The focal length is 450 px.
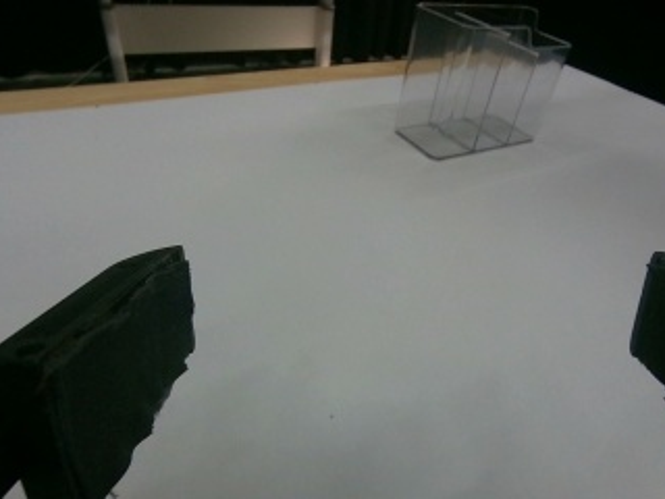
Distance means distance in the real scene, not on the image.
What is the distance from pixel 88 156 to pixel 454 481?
294mm

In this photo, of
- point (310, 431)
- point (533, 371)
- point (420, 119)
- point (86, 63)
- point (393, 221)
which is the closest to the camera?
point (310, 431)

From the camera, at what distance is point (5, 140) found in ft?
1.046

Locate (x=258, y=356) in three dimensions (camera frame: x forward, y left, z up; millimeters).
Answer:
(199, 32, -47)

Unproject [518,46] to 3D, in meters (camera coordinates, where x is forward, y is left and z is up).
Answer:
(0.324, -0.138, 0.151)

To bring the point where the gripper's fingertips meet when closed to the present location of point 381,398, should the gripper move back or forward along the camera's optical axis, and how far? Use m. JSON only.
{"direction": "forward", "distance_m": 0.075}

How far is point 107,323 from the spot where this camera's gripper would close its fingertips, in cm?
7.0

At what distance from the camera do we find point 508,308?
234 millimetres

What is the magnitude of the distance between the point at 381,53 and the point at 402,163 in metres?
2.411

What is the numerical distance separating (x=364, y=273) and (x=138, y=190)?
15.1cm

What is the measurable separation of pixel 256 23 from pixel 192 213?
1.595 m

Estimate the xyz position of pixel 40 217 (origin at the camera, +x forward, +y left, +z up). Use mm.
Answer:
(258, 158, 17)

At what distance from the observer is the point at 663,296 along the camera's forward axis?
7.7 centimetres

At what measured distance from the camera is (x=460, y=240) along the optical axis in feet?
0.911

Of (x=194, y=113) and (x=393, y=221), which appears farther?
(x=194, y=113)

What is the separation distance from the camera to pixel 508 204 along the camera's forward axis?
0.315 meters

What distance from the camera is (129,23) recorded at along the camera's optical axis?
1462mm

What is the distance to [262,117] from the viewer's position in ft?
1.267

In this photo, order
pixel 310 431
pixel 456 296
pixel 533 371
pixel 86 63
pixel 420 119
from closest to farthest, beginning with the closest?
pixel 310 431 < pixel 533 371 < pixel 456 296 < pixel 420 119 < pixel 86 63

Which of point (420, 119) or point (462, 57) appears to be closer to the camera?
point (462, 57)

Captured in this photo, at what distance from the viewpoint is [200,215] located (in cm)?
27.4

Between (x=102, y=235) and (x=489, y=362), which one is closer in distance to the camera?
(x=489, y=362)

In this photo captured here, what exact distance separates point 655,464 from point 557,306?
88 mm

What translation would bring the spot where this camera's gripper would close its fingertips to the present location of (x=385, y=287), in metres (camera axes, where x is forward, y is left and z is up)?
(0.127, -0.009, -0.013)

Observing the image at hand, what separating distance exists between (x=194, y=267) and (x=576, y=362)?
0.197m

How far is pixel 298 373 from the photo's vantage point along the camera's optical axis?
0.194 metres

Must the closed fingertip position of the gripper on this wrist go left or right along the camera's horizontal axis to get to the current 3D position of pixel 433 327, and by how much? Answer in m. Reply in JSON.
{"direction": "right", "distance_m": 0.031}
